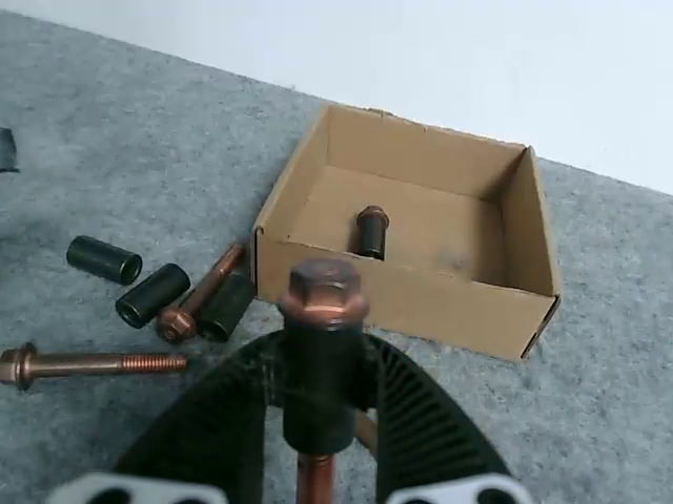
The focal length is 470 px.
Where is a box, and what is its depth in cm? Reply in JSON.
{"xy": [374, 151], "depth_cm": 35.9}
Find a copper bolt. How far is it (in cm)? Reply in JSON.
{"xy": [22, 364], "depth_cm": 20.2}
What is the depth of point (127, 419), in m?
0.202
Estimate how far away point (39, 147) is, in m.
0.337
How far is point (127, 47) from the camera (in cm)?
48.4
